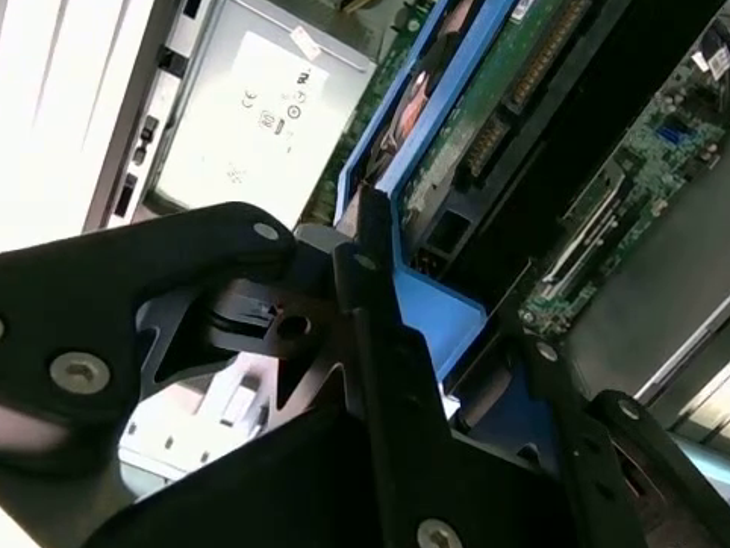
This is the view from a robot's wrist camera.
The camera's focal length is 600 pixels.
1. What's the length of the vector from the surface at (x=144, y=177) to the surface at (x=34, y=460)?
270 mm.
2. So how far away from us is the surface at (x=673, y=235) in this picture?
435 mm.
3. Of the two, the surface at (x=34, y=460) and the surface at (x=530, y=159), which is closest to the camera?
The surface at (x=34, y=460).
4. What's the z-distance of the surface at (x=238, y=149) from the camera?
314 mm.
5. Range to the surface at (x=144, y=177)?
314 mm.
6. For this image, determine the depth of the surface at (x=74, y=389).
66 mm.
7. From the surface at (x=74, y=389), how far is the surface at (x=238, y=149)?
262 mm.
